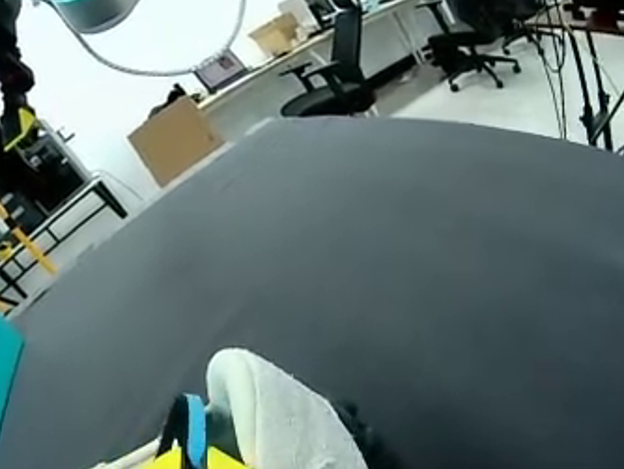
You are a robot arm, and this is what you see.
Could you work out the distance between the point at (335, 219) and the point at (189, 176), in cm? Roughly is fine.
54 centimetres
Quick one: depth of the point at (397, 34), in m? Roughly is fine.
The point at (397, 34) sits about 3.75 metres away.
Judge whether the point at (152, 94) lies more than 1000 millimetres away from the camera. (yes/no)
Yes.
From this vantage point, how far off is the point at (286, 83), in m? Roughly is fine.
Roughly 3.10 metres from the viewpoint.
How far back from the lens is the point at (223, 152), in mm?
Looks like 886 millimetres.
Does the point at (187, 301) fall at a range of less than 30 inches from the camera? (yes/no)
Yes.
